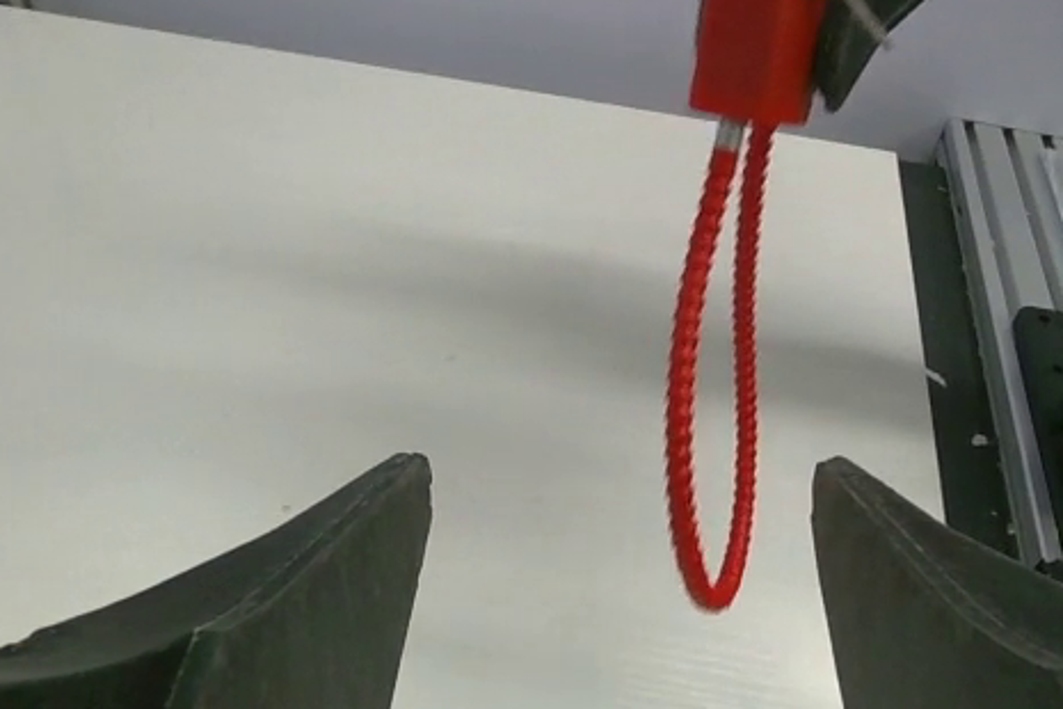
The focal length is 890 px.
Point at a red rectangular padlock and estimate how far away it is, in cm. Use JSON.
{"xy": [762, 12], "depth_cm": 15.5}
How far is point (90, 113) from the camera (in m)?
0.560
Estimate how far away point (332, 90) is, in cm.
60.6
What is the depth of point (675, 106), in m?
0.688
